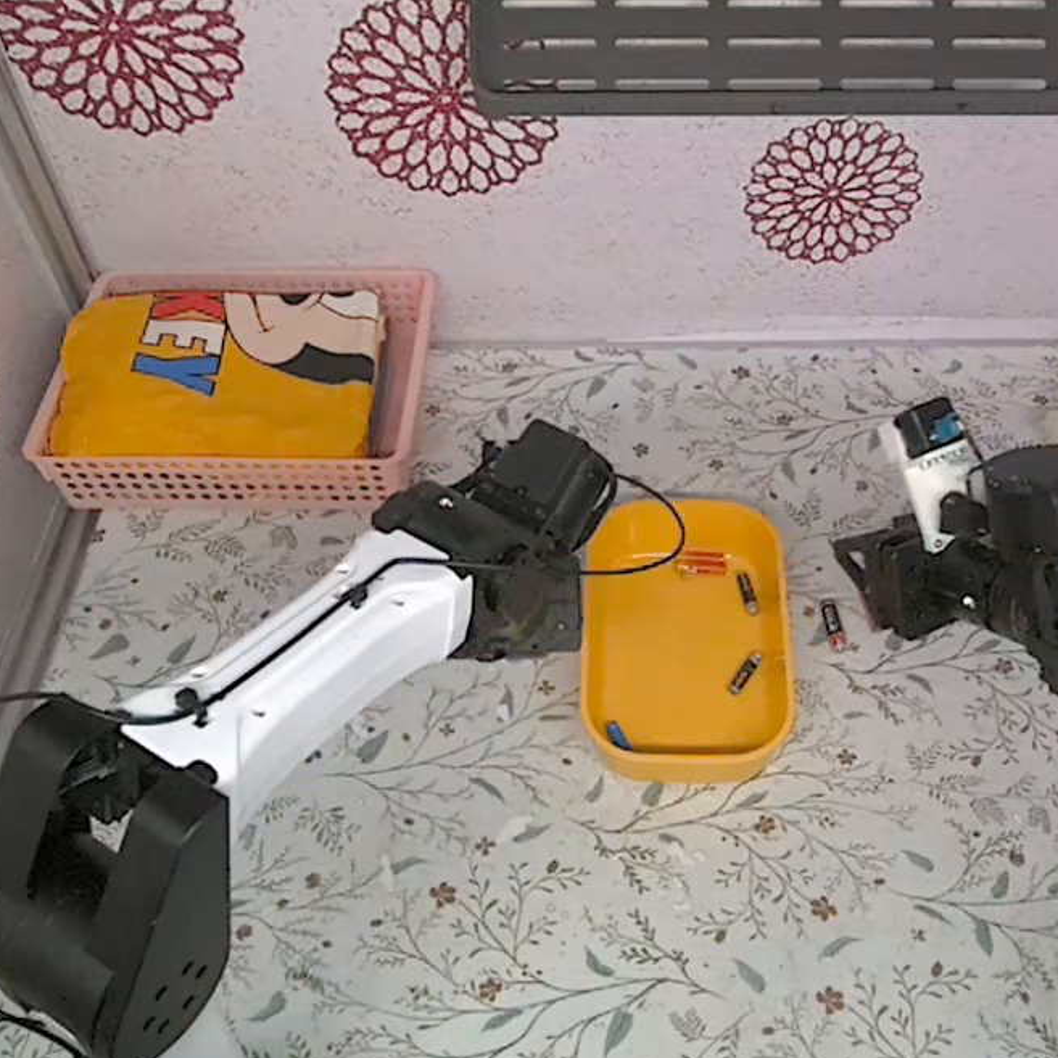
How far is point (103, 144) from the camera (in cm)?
109.0
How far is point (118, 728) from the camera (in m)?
0.477
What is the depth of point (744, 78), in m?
0.962
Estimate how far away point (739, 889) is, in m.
0.889
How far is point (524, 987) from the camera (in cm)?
84.3
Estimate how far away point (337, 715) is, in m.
0.546
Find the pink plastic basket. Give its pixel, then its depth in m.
(168, 387), 1.089 m
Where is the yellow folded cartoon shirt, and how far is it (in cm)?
(293, 372), 112.6 cm
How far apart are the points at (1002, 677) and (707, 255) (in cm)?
50.0
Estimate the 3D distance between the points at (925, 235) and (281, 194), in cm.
63.0
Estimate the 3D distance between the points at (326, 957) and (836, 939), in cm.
36.7
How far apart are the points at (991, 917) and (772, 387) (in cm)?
54.7
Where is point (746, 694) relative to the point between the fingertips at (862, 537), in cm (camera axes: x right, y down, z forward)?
-7.2, 13.8, 12.3
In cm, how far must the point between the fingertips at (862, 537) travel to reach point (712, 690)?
21.0
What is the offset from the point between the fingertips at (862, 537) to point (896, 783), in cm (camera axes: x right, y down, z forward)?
4.2, 19.9, 7.8
